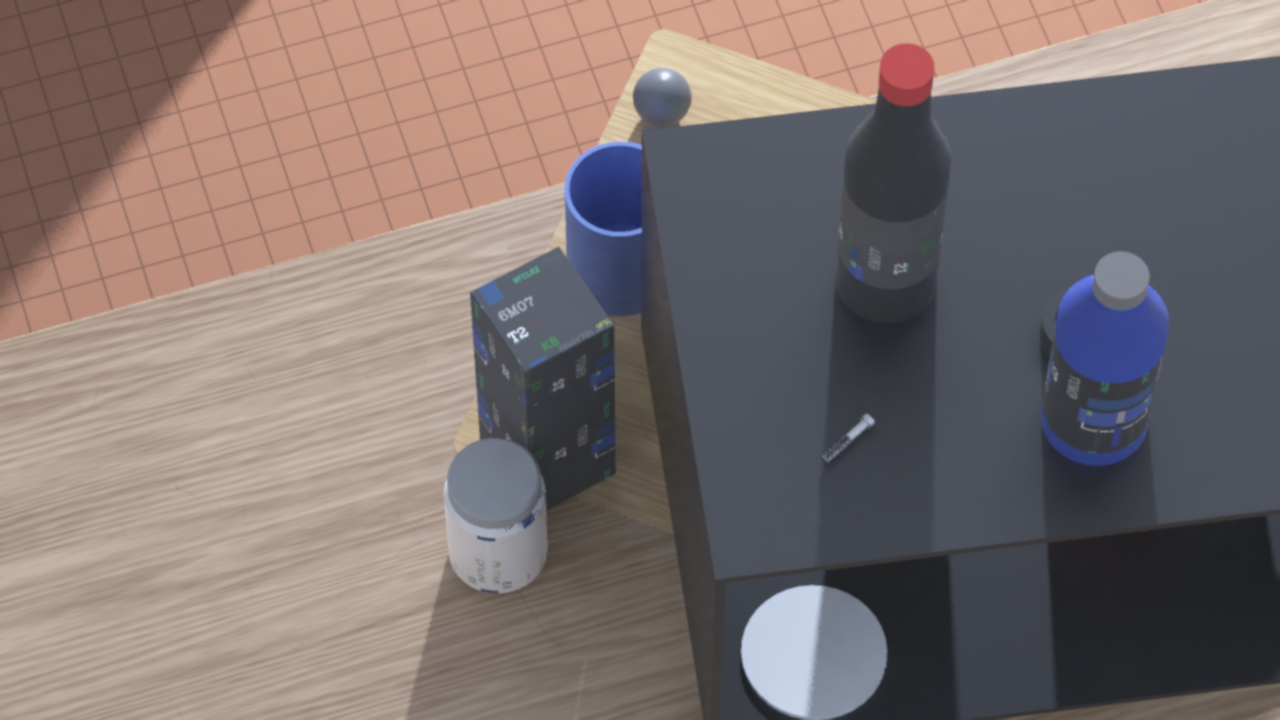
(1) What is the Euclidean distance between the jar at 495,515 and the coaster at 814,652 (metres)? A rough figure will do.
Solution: 0.2 metres
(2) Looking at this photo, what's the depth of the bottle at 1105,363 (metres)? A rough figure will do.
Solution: 2.4 metres
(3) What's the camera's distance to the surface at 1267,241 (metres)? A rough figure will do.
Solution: 2.6 metres
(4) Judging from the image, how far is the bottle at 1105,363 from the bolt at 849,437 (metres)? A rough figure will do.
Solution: 0.2 metres
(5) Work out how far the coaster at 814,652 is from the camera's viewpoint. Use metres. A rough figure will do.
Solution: 2.7 metres
